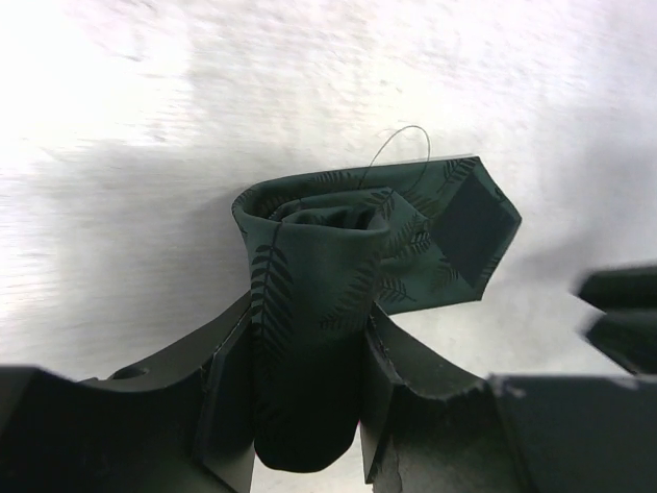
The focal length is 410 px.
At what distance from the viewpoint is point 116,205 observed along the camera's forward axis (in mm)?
143

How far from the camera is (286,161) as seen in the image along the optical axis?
169 millimetres

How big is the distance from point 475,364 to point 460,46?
0.177m

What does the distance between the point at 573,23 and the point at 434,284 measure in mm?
168

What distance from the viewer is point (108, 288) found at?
0.147 m

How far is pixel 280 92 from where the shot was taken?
0.162 m

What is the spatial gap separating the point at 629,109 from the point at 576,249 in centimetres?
9.8

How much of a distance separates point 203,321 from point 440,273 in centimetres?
12.1

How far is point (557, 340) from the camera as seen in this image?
0.283 m

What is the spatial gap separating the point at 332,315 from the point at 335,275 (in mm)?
10

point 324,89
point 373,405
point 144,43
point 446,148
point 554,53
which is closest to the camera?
point 373,405

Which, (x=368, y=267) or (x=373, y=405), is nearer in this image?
(x=373, y=405)

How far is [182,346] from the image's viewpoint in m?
0.089

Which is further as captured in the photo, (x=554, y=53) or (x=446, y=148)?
(x=554, y=53)

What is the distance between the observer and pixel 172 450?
0.060 m

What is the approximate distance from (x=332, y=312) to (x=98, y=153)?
0.322 ft

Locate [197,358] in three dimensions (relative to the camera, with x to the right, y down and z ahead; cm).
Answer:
(-2.7, 2.3, 8.3)

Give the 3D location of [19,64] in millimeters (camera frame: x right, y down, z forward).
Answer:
(-95, -56, 124)

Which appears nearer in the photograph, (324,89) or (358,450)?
(324,89)

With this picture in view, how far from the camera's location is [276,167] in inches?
6.59

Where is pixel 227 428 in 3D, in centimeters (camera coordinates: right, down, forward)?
(-2.2, 4.0, 8.9)

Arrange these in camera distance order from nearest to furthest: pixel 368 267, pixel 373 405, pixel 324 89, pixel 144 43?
pixel 373 405 < pixel 368 267 < pixel 144 43 < pixel 324 89

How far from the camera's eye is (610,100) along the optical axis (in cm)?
25.9
